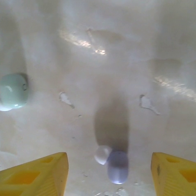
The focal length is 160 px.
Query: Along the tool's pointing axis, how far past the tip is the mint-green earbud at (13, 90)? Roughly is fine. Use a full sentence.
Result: The fingertips would come level with the mint-green earbud at (13, 90) after a forward move of 2 cm.
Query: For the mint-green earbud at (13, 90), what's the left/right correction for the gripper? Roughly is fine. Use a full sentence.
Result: Lining my fingers up with the mint-green earbud at (13, 90) takes a sideways move of 6 cm to the left.
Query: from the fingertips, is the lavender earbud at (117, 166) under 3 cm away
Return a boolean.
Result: True
